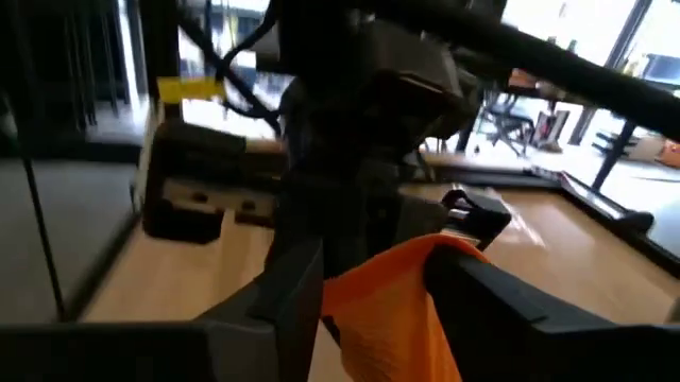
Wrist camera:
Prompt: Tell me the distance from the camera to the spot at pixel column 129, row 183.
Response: That's 0.473 m.

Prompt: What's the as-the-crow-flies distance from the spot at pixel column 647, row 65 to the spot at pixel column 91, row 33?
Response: My estimate is 4.517 m.

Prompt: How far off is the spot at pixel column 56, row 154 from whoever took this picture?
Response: That's 0.498 m.

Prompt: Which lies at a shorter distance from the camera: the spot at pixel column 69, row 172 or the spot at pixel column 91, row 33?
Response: the spot at pixel column 69, row 172

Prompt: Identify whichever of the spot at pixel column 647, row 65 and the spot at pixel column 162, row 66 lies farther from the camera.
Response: The farther one is the spot at pixel column 647, row 65.

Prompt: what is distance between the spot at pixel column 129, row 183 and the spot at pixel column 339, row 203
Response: 0.453 m

